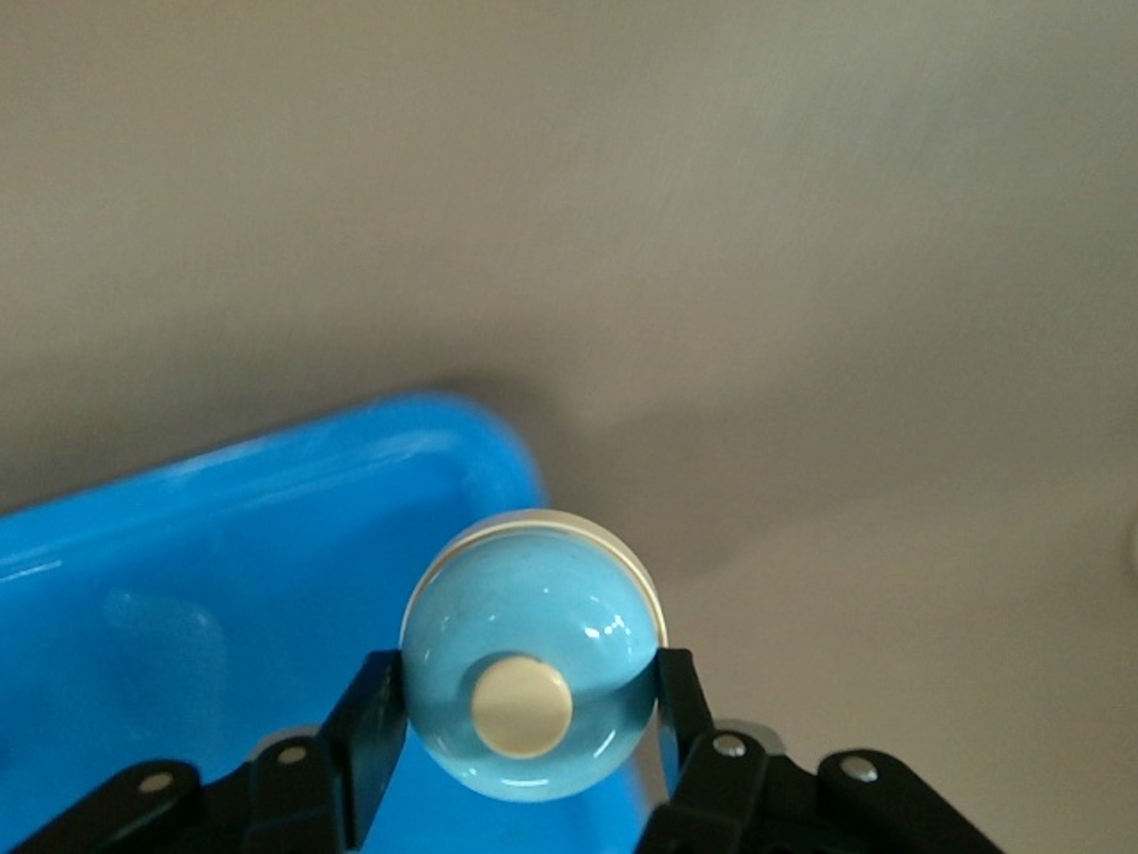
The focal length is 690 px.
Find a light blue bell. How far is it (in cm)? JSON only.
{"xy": [534, 625], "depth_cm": 13.5}
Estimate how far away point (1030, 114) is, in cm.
22.4
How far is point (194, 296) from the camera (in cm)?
22.6
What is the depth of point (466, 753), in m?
0.137
